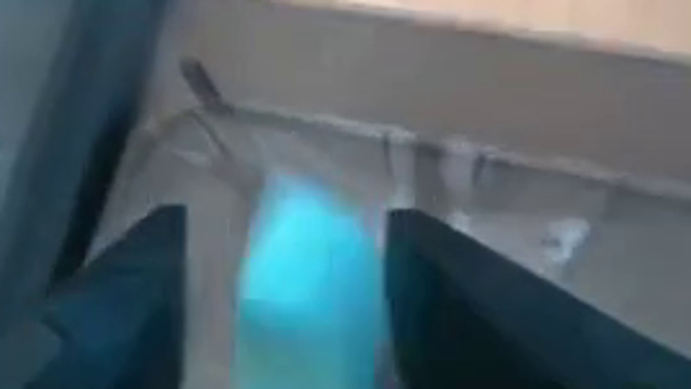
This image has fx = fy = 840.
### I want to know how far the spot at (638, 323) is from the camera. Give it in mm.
197 millimetres

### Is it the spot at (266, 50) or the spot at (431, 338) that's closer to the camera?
The spot at (431, 338)

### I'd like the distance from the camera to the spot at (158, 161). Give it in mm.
219 millimetres

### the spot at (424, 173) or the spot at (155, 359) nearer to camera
The spot at (155, 359)

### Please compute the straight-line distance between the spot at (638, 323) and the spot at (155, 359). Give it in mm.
144 millimetres

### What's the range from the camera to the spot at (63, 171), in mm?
198 millimetres

